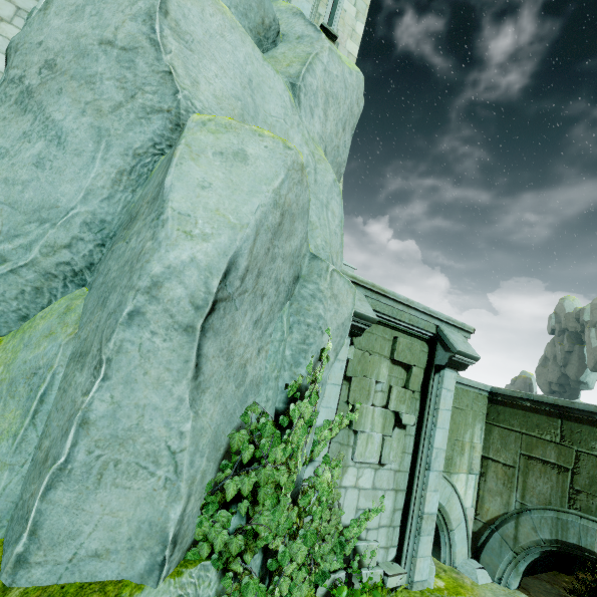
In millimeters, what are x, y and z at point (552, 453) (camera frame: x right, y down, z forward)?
(6363, 3884, 8248)

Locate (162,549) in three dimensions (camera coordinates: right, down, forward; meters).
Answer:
(-1.06, 1.94, 2.45)

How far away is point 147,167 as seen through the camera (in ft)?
11.7

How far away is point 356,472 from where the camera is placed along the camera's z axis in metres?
6.78

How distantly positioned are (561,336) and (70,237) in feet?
203

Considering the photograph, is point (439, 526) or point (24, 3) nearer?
point (24, 3)

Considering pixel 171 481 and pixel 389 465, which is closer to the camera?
pixel 171 481

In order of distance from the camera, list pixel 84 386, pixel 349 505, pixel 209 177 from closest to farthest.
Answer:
pixel 84 386
pixel 209 177
pixel 349 505

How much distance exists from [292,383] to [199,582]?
1887 millimetres

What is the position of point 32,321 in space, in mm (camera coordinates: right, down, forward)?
(-2826, 245, 3327)

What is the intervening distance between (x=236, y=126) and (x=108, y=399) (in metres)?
2.67

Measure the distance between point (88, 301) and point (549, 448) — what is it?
417 inches

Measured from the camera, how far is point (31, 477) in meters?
2.55

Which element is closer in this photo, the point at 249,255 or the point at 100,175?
the point at 249,255

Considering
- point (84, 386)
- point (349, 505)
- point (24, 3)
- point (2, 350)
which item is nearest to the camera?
point (84, 386)

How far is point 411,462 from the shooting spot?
760cm

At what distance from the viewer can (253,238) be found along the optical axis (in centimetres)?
279

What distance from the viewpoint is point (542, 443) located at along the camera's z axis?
8.46m

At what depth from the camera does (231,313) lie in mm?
2777

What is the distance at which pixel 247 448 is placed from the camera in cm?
295

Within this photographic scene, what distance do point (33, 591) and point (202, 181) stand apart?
335 centimetres

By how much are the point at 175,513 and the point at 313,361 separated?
79.9 inches

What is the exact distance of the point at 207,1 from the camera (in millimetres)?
4029
